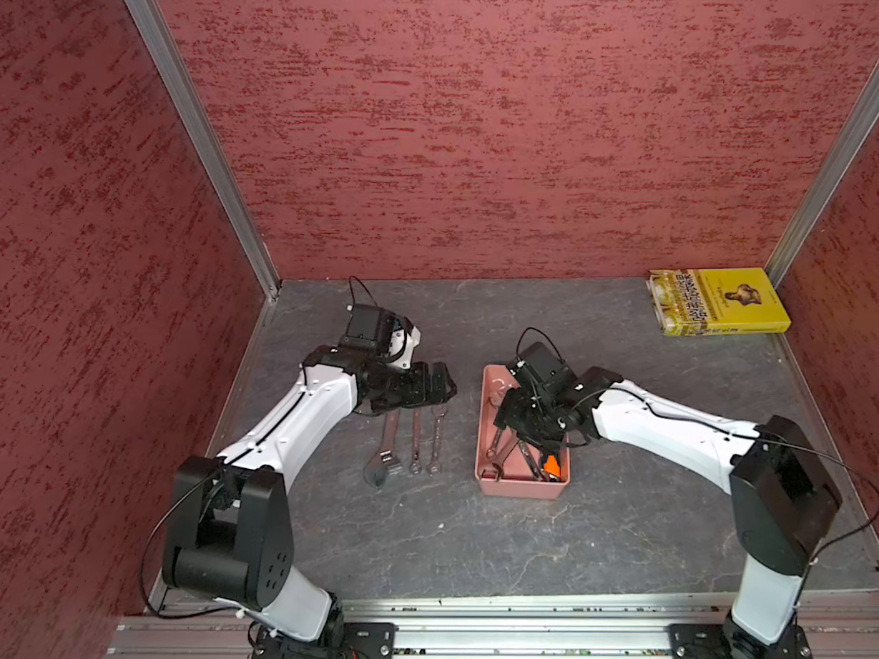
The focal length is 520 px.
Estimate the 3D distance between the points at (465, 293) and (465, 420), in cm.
34.2
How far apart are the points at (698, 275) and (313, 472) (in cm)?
93.3
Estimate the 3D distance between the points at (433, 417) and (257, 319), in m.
0.53
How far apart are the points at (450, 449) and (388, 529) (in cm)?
17.6
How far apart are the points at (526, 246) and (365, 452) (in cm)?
56.9
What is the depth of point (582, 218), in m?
1.13
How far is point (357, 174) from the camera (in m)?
1.04
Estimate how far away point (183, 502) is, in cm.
43.1
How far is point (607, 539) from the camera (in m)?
0.86
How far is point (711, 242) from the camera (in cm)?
118.2
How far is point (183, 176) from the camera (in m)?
0.93
